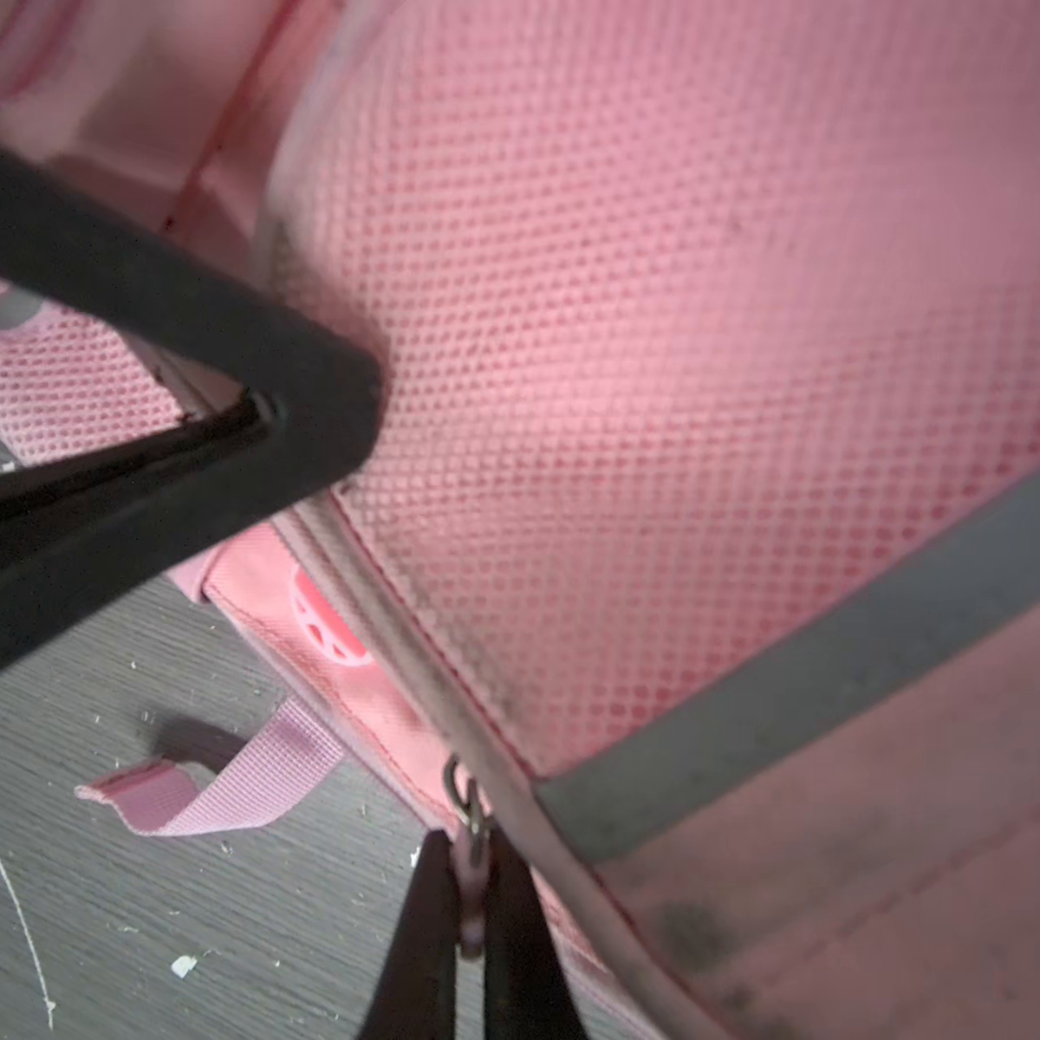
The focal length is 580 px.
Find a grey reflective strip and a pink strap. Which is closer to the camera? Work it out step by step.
Grey reflective strip: at (950, 601), depth: about 5.9 cm
Pink strap: at (291, 752), depth: about 17.7 cm
Compare the depths: 5.9 < 17.7
Closer: grey reflective strip
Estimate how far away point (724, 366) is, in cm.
6.0
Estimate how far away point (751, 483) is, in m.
0.061
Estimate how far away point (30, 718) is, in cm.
21.7
